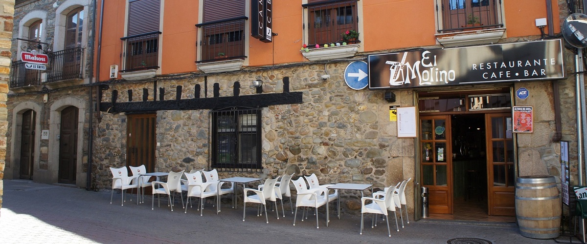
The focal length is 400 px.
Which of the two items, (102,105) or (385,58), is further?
(102,105)

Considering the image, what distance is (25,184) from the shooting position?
10953 mm

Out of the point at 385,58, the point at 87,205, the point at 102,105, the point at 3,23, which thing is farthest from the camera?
the point at 102,105

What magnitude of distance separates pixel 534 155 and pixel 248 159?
200 inches

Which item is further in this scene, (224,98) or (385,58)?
(224,98)

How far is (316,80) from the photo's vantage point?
7.46 metres

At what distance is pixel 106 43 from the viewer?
405 inches

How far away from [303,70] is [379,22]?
165 cm

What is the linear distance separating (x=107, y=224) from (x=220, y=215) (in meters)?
1.89

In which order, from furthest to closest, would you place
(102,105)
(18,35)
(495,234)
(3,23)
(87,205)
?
1. (18,35)
2. (102,105)
3. (87,205)
4. (495,234)
5. (3,23)

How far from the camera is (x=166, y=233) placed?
5.91 m

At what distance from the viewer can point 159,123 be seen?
9203 mm

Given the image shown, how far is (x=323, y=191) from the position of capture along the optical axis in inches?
274

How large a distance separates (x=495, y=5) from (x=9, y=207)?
9.56 metres

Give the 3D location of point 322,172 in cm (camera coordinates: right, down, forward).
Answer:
(53, 94, 735)

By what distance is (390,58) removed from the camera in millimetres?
6738

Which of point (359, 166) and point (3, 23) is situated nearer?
point (3, 23)

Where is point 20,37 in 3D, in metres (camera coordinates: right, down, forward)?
(-8.53, -2.63, 12.38)

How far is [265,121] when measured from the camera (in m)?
7.95

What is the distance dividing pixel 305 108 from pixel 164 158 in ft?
12.1

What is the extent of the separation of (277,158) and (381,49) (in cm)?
285

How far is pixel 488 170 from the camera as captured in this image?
22.3 feet

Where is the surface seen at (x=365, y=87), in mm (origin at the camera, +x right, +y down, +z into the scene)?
(1271, -612, 7035)
